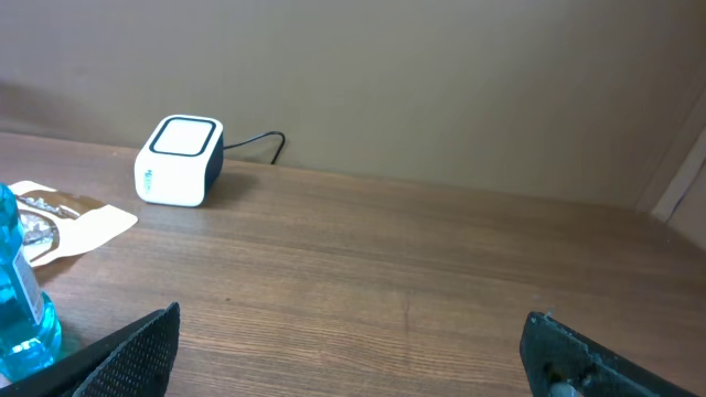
Query: From the tips of the fingers, how far is it to the crinkled packet? (Unit: centimeters) Format: JSON
Result: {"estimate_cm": 42}
